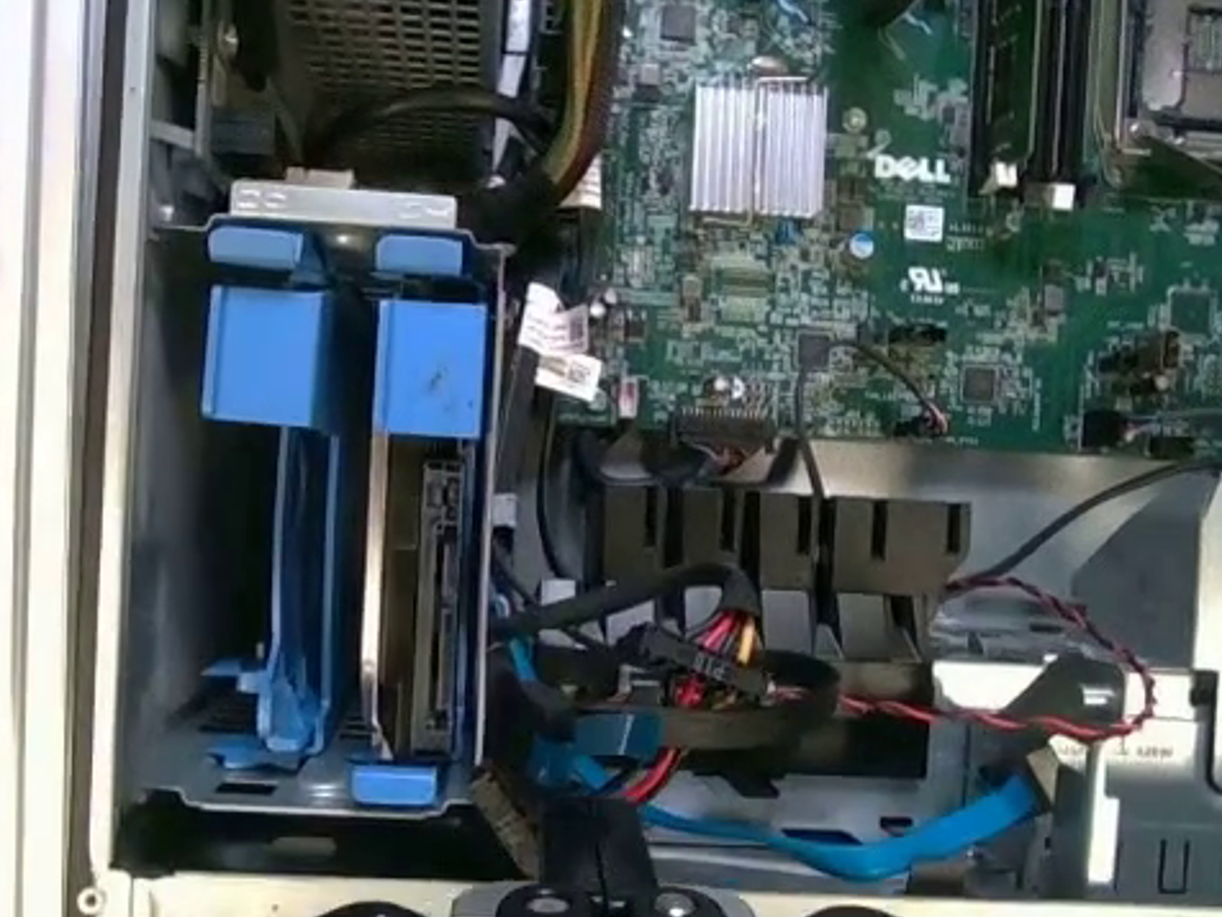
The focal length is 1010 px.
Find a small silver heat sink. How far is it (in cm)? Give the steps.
Location: (758, 147)
Edges: (755, 213), (761, 80)
Size in the image = √((761 − 755)² + (213 − 80)²) = 133 px
Physical size ≈ 4.5 cm
Distance = focal length × physical size ÷ size in the image = 1010 × 4.5 ÷ 133 = 34.2 cm
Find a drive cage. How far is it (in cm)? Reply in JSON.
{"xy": [335, 204], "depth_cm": 19.9}
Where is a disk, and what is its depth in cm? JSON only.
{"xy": [422, 586], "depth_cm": 20.7}
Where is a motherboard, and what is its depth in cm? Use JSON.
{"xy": [899, 224], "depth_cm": 34.3}
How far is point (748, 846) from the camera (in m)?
0.235
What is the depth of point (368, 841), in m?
0.200
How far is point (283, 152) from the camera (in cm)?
22.4
